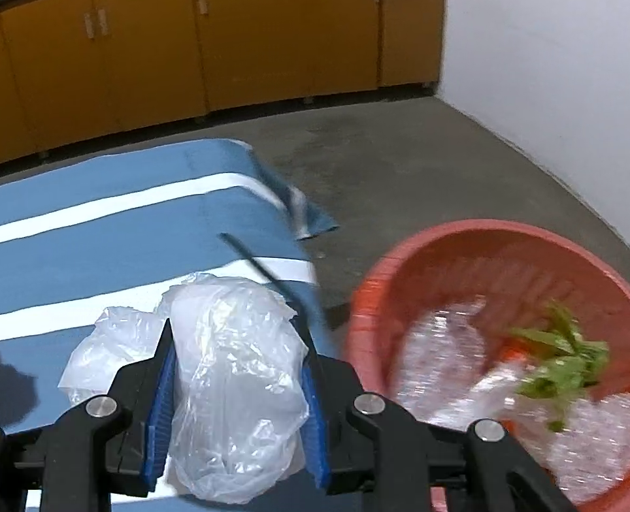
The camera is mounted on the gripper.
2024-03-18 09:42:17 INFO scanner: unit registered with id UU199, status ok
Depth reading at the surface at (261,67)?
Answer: 4.9 ft
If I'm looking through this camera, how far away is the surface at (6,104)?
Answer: 3.7 ft
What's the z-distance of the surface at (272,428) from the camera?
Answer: 0.3 ft
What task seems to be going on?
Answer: Putting plastic bags into a basket
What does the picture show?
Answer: A gripper holds a crumpled clear plastic bag over a blue cloth with white stripes, beside a red basket containing clear plastic and green leaves, with wooden cabinets behind.
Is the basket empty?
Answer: No, there are several things inside it.
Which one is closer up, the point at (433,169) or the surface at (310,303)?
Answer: the surface at (310,303)
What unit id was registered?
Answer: The registered unit id is UU199.
